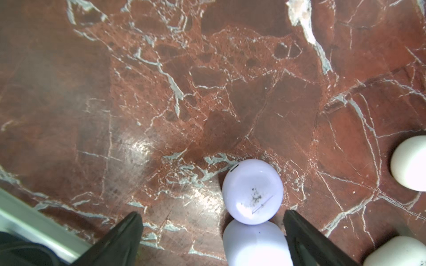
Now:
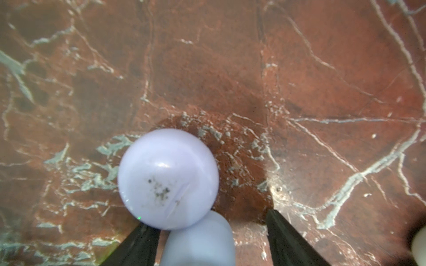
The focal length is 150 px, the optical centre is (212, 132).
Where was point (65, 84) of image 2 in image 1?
[204, 113]
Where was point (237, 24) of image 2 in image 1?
[306, 116]
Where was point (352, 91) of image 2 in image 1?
[348, 165]
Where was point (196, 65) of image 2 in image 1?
[281, 128]
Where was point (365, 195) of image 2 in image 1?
[344, 227]
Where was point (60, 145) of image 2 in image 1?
[180, 148]
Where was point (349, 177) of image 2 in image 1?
[338, 214]
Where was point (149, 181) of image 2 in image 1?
[252, 189]
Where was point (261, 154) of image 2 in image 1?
[298, 188]
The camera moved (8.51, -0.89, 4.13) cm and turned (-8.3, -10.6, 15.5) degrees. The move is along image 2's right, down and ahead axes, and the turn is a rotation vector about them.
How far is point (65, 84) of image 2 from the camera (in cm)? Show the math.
In image 1: (204, 113)
Lens distortion: small
Without the rotation = (204, 113) rotated by (8.3, 10.6, -15.5) degrees = (224, 90)
Disparity in x = 224 - 65 = 159 px
Pixels from centre = 224 - 212 = 12 px
Depth = (focal length * move right - pixels from centre * move ahead) / disparity = (150 * 8.51 - 12 * 4.13) / 159 = (1276.5 - 49.56) / 159 = 1226.94 / 159 = 7.7 cm
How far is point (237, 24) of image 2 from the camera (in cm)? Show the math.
In image 1: (306, 116)
Lens distortion: small, but non-square pixels can throw off triangulation
Estimated depth ≈ 7.0 cm
